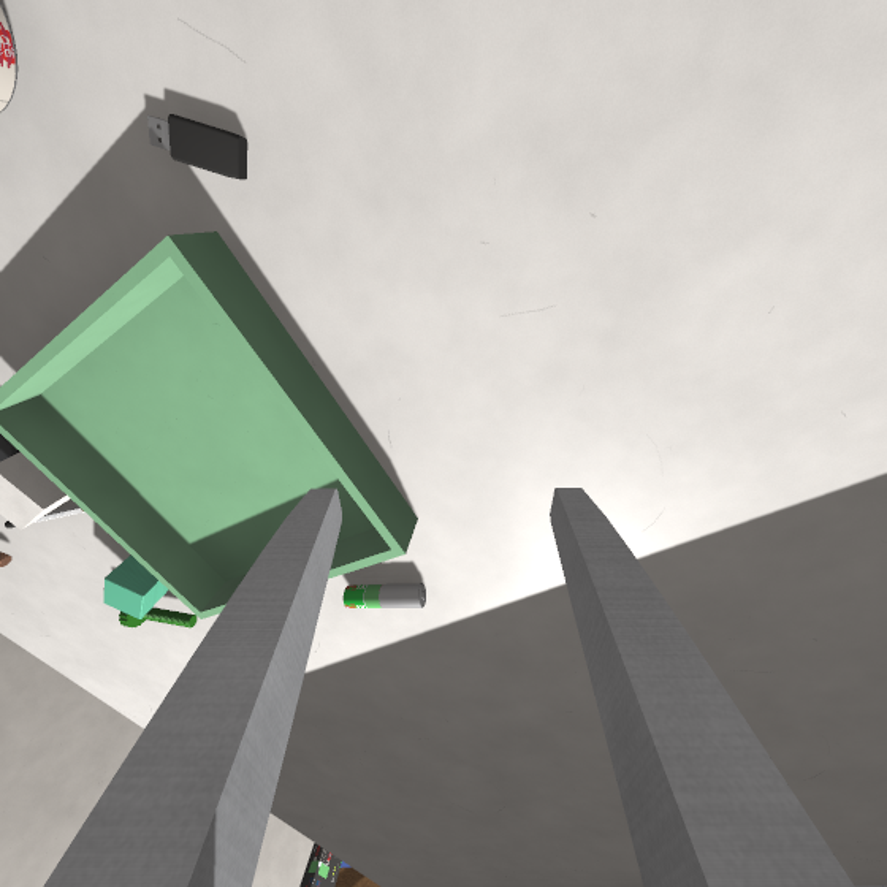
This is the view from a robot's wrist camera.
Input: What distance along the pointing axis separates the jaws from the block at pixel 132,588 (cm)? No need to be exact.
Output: 13 cm
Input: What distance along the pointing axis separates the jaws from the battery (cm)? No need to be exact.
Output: 11 cm
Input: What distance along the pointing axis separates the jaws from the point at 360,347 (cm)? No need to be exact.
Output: 15 cm
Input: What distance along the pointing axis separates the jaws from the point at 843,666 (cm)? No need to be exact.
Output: 7 cm
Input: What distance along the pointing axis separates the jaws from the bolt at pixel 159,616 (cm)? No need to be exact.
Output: 14 cm
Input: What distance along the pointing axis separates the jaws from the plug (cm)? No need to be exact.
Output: 16 cm
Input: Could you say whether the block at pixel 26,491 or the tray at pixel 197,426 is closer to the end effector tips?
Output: the tray
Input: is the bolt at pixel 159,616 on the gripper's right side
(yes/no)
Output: no
